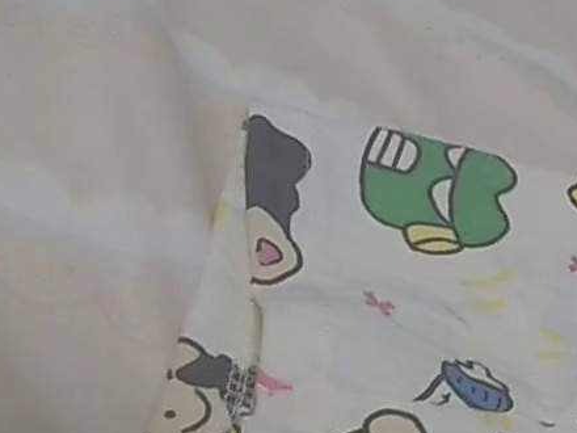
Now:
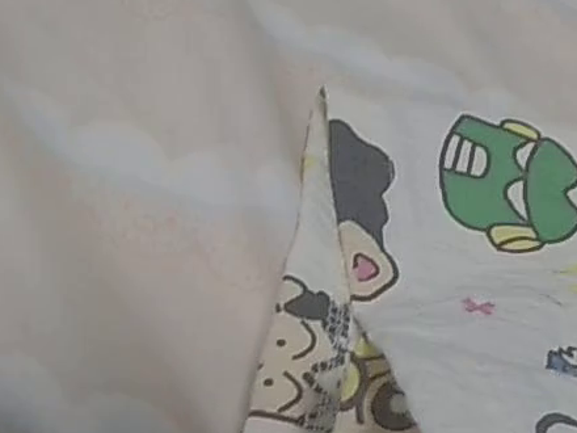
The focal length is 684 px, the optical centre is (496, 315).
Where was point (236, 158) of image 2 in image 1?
[145, 202]
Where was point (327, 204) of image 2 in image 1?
[239, 254]
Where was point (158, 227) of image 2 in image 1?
[53, 276]
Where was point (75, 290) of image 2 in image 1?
out of view
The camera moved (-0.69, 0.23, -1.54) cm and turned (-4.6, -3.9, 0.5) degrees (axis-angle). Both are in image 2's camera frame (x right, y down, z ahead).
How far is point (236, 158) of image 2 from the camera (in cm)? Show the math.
In image 1: (145, 202)
Lens distortion: too large to triangulate
Depth ~ 18.0 cm
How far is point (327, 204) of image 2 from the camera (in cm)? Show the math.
In image 1: (239, 254)
Lens distortion: too large to triangulate
Depth ~ 17.9 cm
